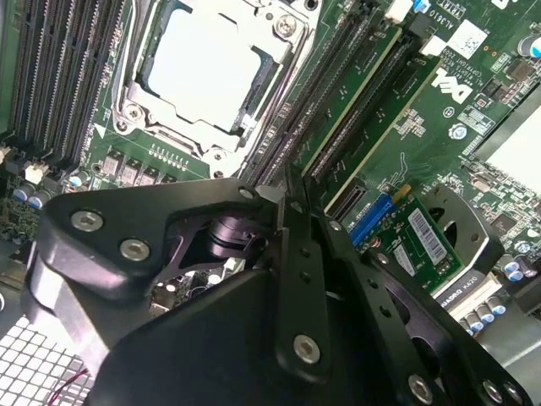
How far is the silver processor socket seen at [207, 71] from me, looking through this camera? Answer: 15.1 cm.
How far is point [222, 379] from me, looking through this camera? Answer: 5.9 cm.
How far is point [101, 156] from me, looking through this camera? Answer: 18.3 cm.
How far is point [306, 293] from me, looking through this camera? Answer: 8.0 cm.
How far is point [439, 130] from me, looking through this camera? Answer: 16.5 cm.
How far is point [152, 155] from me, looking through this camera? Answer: 18.1 cm.
